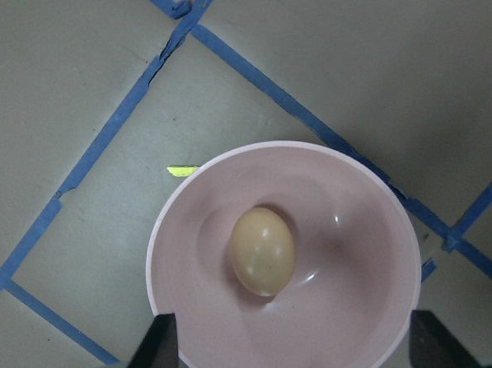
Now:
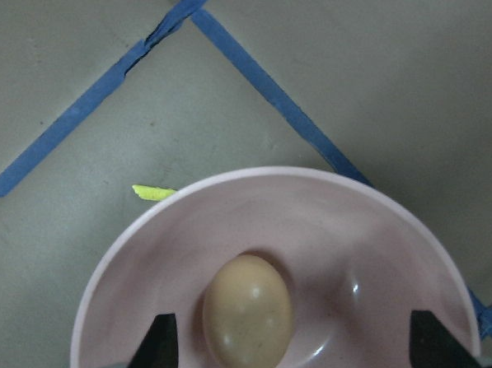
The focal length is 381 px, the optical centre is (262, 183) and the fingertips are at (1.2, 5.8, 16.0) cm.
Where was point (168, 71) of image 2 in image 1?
[180, 77]
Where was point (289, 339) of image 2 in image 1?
[295, 265]
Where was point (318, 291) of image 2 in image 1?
[314, 229]
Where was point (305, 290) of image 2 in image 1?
[304, 229]
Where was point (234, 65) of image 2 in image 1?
[229, 64]
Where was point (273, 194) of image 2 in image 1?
[268, 161]
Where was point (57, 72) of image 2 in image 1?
[98, 90]
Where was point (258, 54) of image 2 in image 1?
[246, 53]
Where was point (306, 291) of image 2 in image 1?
[304, 230]
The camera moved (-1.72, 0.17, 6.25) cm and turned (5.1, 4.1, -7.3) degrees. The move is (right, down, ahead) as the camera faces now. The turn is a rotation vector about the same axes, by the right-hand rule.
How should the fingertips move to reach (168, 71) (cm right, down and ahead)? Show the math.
Same point in image 1: (180, 77)
Lens distortion: small
With the camera's turn undone = (180, 77) rotated by (-5.1, -4.1, 7.3) degrees = (165, 100)
Shift in y = 100 - 71 = 29 px
Pixels from centre = 100 - 183 = -83 px
Depth = (focal length * move down - pixels from centre * move ahead) / shift = (381 * 0.17 - (-83) * 6.25) / 29 = (64.77 - (-518.75)) / 29 = 583.52 / 29 = 20.1 cm
Right of the camera = (x - centre x) * depth / focal length = (168 - 262) * 20.1 / 381 = -5.0 cm
Down from the camera = (y - centre y) * depth / focal length = (71 - 183) * 20.1 / 381 = -5.9 cm
From the fingertips = (right, down, depth) - fingertips = (-5.0, -5.9, 20.1) - (1.2, 5.8, 16.0) = (-6.2, -11.7, 4.1) cm
Between the fingers? no
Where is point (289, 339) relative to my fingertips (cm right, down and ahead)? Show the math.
Same point in image 1: (295, 265)
Lens distortion: small
With the camera's turn undone = (295, 265) rotated by (-5.1, -4.1, 7.3) degrees = (255, 303)
Shift in y = 303 - 339 = -36 px
Pixels from centre = 303 - 183 = 120 px
Depth = (focal length * move down - pixels from centre * move ahead) / shift = (381 * 0.17 - 120 * 6.25) / (-36) = (64.77 - 750) / (-36) = -685.23 / (-36) = 19.0 cm
Right of the camera = (x - centre x) * depth / focal length = (289 - 262) * 19.0 / 381 = 1.3 cm
Down from the camera = (y - centre y) * depth / focal length = (339 - 183) * 19.0 / 381 = 7.8 cm
From the fingertips = (right, down, depth) - fingertips = (1.3, 7.8, 19.0) - (1.2, 5.8, 16.0) = (0.1, 2.0, 3.0) cm
Between the fingers? no
